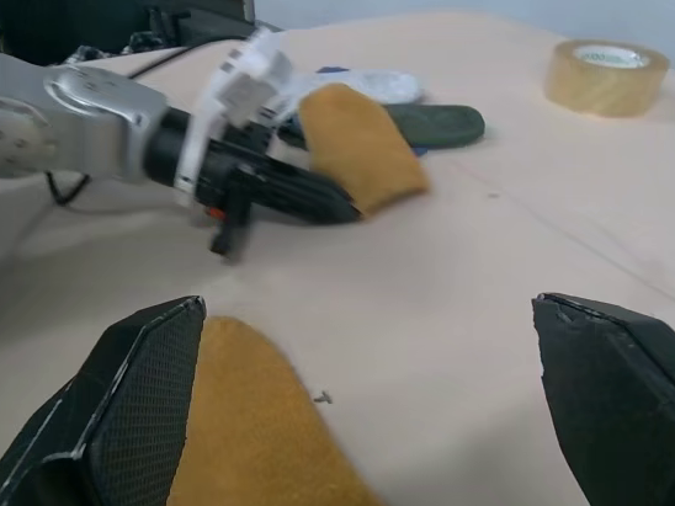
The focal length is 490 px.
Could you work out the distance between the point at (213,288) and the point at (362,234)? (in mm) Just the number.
101
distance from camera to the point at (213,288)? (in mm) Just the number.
273
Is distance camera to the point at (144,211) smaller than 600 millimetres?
Yep.
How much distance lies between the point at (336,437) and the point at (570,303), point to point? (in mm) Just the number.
138
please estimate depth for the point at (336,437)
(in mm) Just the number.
199
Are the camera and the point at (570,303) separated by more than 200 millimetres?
Nope.
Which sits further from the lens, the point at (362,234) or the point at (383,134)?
point at (383,134)
